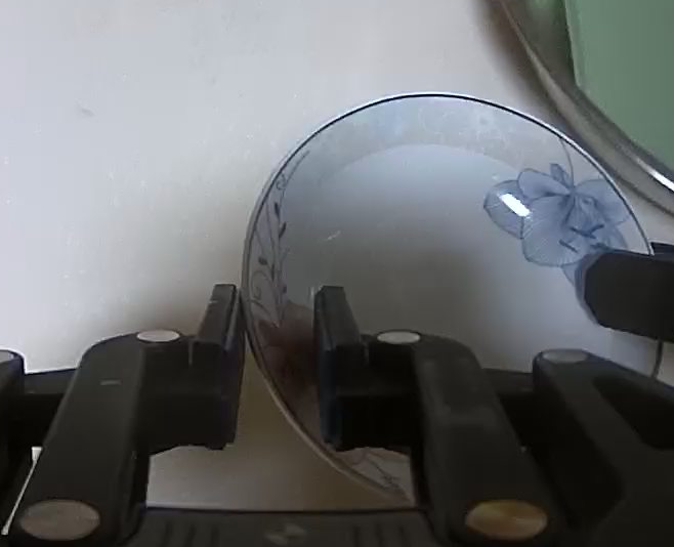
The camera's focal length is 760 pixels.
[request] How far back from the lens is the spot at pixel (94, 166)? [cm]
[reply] About 22.5 centimetres from the camera.
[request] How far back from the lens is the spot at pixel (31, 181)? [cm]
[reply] About 21.9 centimetres from the camera.
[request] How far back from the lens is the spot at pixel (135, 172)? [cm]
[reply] About 22.7 centimetres from the camera.
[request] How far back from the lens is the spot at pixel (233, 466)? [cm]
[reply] About 18.9 centimetres from the camera.
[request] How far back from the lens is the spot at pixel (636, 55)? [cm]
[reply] About 28.1 centimetres from the camera.
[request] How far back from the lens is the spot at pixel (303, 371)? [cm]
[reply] About 17.1 centimetres from the camera.
